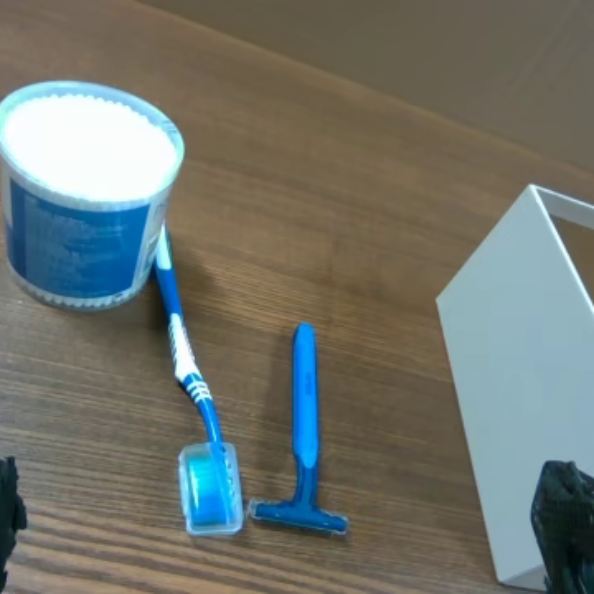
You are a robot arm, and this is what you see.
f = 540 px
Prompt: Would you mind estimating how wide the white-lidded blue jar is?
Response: ~0.068m

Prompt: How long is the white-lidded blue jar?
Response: ~0.108m

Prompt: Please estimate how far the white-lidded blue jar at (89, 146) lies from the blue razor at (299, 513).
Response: ~0.184m

